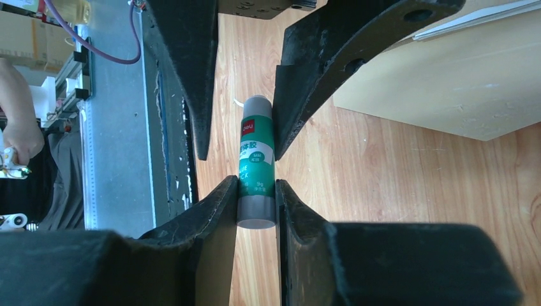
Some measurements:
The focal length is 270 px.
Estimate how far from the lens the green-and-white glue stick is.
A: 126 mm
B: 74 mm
A
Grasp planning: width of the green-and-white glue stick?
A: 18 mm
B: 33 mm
A
